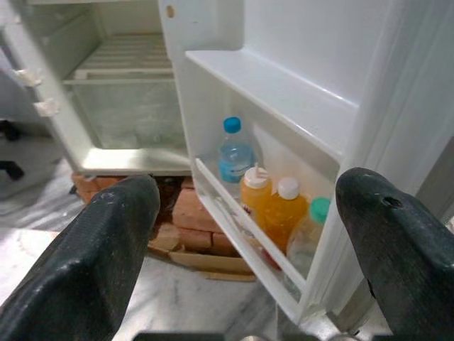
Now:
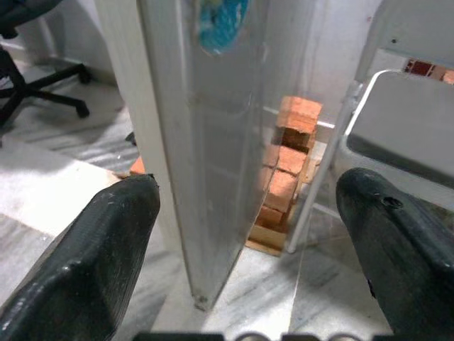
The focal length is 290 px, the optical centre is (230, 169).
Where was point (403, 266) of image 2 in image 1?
on the gripper
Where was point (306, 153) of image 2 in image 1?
hidden
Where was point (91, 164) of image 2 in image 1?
[34, 229]
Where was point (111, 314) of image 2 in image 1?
on the gripper
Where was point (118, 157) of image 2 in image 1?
[64, 214]
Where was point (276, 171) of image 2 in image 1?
hidden
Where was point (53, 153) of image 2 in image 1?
out of view
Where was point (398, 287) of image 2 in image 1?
on the gripper
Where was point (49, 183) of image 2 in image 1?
out of view
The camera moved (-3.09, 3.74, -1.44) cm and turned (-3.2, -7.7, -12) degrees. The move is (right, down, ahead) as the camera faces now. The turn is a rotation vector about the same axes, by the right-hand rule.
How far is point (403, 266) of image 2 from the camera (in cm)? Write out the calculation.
Same point in image 1: it moves with the camera, so can't triangulate
Depth ≈ 6.4 cm
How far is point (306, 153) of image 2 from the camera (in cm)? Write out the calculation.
Same point in image 1: hidden, so can't triangulate
Depth ≈ 99.4 cm
